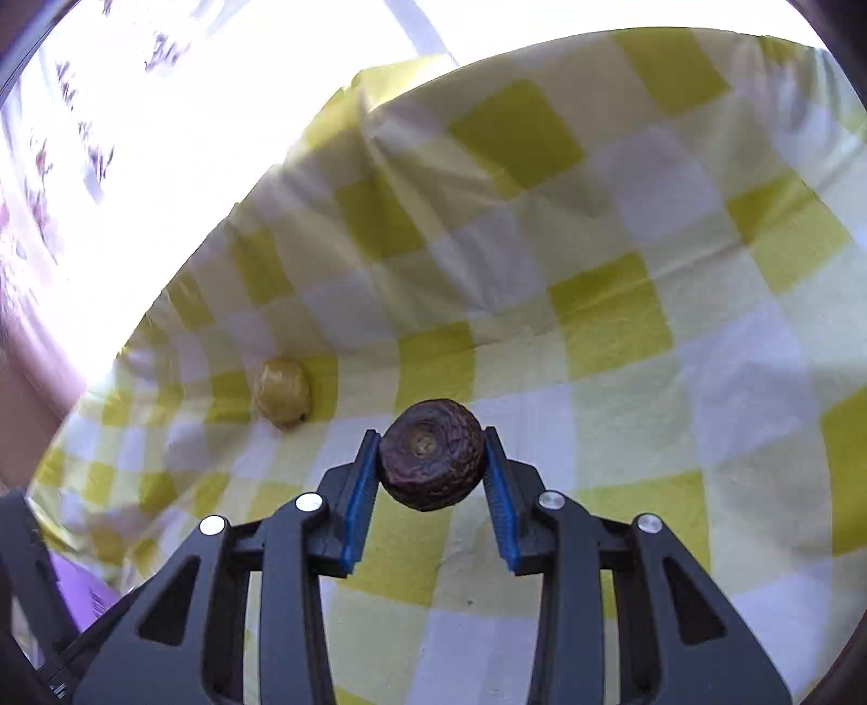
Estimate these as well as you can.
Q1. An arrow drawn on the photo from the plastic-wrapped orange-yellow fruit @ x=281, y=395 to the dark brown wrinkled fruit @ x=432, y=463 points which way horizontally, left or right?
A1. right

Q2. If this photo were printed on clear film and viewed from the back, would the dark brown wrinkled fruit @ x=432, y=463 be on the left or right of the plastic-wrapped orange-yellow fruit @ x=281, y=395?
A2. left

